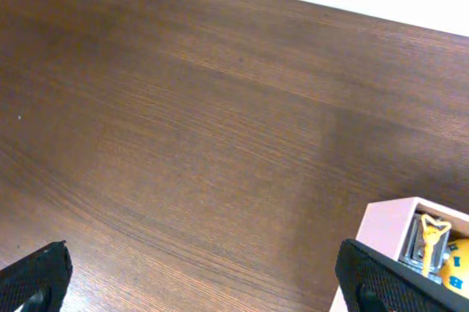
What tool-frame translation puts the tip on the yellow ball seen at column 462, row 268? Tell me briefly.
24.8cm right, 14.3cm down and 12.4cm forward from the fingertips.

